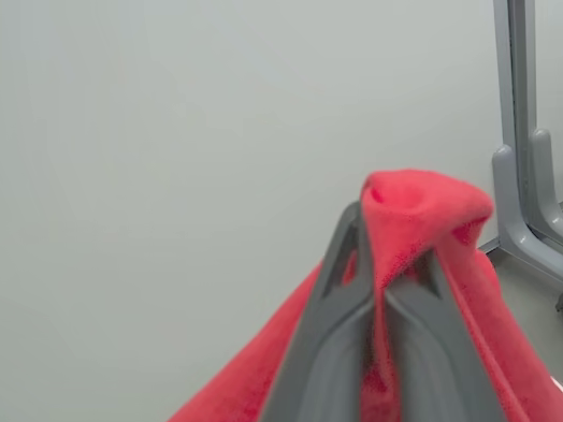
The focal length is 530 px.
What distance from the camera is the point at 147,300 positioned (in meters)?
0.65

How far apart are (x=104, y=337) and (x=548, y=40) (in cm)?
71.2

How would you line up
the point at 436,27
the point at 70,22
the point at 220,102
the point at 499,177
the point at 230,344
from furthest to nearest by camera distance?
the point at 499,177
the point at 230,344
the point at 436,27
the point at 220,102
the point at 70,22

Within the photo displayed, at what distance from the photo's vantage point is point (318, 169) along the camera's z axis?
2.166ft

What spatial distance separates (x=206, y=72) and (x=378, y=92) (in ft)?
0.70

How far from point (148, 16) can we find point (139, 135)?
0.12m

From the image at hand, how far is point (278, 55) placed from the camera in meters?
0.59

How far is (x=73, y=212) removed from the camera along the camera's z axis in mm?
582

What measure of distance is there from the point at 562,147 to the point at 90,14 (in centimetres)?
71.4

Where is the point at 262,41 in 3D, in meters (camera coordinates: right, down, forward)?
(-0.019, -0.184, 0.575)

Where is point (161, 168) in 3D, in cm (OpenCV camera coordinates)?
(-12.3, -4.7, 59.4)

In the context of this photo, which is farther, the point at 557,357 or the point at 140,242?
the point at 557,357

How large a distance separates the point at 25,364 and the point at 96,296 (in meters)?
0.10

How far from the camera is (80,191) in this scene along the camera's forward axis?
0.58 metres

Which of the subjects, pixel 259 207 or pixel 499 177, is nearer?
pixel 259 207

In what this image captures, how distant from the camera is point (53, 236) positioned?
0.58 metres

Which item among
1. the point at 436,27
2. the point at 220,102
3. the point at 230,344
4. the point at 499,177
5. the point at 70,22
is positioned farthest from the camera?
the point at 499,177

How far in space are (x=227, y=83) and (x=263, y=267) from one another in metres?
0.24

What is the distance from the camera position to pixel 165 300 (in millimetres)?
658

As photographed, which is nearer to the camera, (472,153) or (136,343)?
(136,343)

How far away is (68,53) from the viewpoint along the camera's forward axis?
1.711 ft

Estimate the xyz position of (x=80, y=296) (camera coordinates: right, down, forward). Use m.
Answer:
(-0.210, 0.091, 0.619)

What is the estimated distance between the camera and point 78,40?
0.52 m
